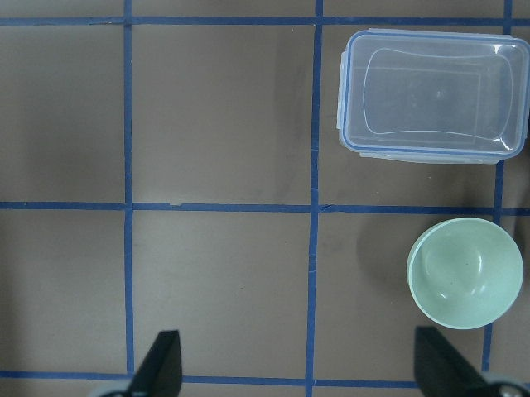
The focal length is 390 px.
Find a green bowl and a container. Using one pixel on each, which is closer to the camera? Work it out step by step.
Green bowl: at (464, 264), depth ~ 50.2 cm
Container: at (427, 97), depth ~ 42.6 cm
Comparison: 42.6 < 50.2
Answer: container
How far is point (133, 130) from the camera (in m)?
0.50
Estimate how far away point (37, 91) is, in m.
0.50
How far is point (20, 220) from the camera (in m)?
0.52
